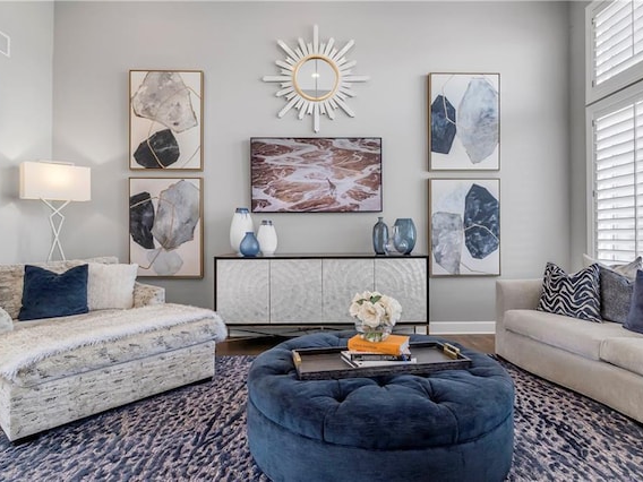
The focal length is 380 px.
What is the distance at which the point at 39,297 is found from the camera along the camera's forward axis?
2.68m

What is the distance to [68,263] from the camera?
10.0ft

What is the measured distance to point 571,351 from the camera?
2384 millimetres

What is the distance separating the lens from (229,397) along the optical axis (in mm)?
2340

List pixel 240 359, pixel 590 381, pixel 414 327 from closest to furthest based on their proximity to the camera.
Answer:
pixel 590 381 → pixel 240 359 → pixel 414 327

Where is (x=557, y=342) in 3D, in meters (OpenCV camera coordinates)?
(1.52, 0.65, 2.46)

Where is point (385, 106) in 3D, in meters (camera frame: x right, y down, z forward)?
(0.65, -1.37, 3.88)

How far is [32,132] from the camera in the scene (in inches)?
140

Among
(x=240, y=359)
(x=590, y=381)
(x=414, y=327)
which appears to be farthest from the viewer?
(x=414, y=327)

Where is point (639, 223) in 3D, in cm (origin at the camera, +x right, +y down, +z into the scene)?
(251, -14, 301)

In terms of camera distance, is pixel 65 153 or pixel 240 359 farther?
pixel 65 153

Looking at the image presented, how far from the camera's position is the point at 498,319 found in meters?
3.07

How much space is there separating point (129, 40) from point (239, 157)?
162cm

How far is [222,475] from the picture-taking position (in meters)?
1.58

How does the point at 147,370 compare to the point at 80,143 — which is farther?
the point at 80,143

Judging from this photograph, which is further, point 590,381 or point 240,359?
point 240,359

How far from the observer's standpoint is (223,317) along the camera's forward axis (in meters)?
3.35

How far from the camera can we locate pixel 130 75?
3785mm

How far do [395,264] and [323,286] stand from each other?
676 mm

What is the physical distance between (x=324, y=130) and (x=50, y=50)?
2.84 metres

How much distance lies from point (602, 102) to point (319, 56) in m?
2.64

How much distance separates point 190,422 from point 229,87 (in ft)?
10.2

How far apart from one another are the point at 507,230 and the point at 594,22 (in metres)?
2.07
